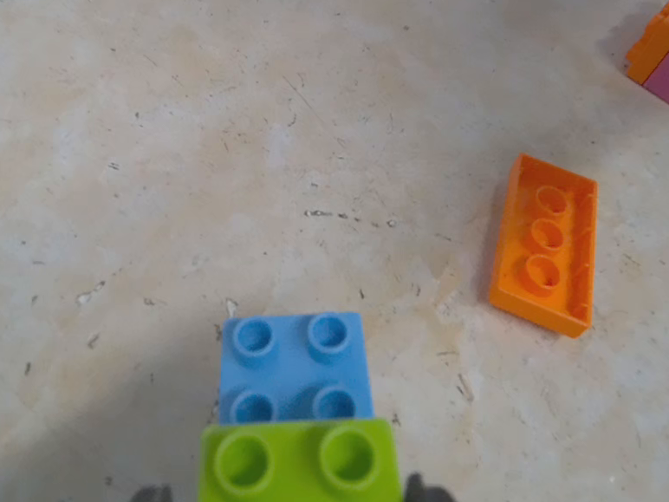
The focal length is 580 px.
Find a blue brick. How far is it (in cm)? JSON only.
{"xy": [291, 361], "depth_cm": 11.3}
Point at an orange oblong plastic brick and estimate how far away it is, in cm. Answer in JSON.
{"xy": [545, 235], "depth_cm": 21.5}
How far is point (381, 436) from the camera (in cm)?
9.0
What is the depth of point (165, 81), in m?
0.243
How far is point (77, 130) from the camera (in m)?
0.221
